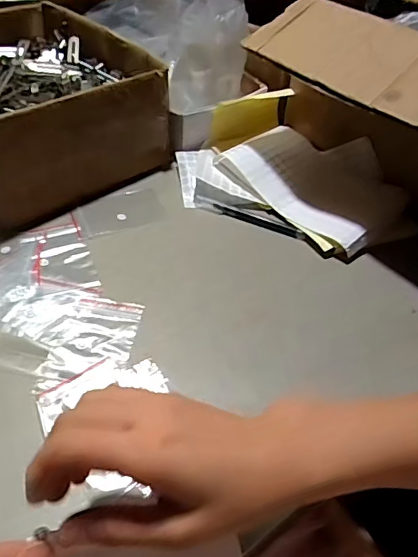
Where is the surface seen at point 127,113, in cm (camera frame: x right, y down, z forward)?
(-9.5, -19.3, 55.2)

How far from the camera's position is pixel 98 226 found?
0.54 metres

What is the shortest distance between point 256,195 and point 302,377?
243 mm

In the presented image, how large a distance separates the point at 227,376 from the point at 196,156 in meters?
0.31

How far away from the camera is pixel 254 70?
0.67m

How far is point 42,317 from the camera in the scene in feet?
1.46

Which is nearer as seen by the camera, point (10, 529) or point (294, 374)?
point (10, 529)

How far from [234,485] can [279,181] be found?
41.1cm

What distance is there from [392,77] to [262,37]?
0.514 feet

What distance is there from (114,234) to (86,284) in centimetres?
7.4

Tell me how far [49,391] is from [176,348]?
0.11m

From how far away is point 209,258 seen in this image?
0.51 m

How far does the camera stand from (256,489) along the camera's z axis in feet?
0.83

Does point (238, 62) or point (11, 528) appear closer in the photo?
point (11, 528)

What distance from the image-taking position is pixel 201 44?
590 millimetres

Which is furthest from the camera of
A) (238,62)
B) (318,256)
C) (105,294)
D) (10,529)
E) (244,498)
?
(238,62)

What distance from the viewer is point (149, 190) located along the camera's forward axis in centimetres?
58.4

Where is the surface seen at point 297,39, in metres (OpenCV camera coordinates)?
(0.098, -0.266, 0.522)

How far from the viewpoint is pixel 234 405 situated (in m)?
0.39

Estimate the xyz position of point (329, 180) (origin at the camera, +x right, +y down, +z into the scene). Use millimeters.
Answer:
(152, -124, 600)

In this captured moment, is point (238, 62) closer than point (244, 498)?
No

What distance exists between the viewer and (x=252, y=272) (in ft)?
1.65

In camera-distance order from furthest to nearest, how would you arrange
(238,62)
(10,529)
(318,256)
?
(238,62), (318,256), (10,529)
